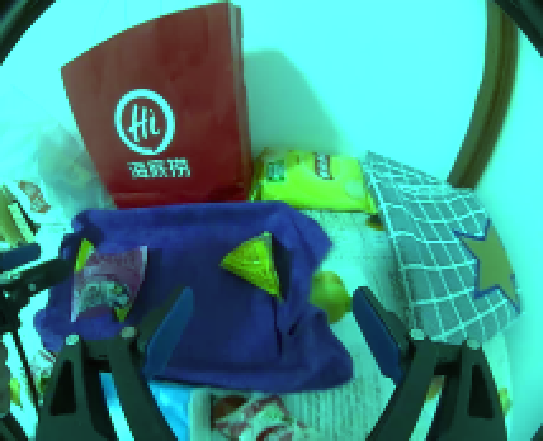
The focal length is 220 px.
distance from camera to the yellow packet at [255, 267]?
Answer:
19.6 cm
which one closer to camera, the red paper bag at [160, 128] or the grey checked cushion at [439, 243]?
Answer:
the red paper bag
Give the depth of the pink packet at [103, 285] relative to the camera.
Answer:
16.7 cm
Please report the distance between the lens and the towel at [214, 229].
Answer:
28.2 cm
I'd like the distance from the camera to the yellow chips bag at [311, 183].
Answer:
29.8 cm
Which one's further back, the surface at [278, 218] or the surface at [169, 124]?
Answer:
the surface at [278, 218]
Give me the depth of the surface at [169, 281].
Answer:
23.3 cm
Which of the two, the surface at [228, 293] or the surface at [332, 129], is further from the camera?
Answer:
the surface at [332, 129]
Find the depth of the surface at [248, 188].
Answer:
29.0 cm
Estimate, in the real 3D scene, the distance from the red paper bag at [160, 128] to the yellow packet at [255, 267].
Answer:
17.9 cm
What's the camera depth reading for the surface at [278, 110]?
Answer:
31.8 cm
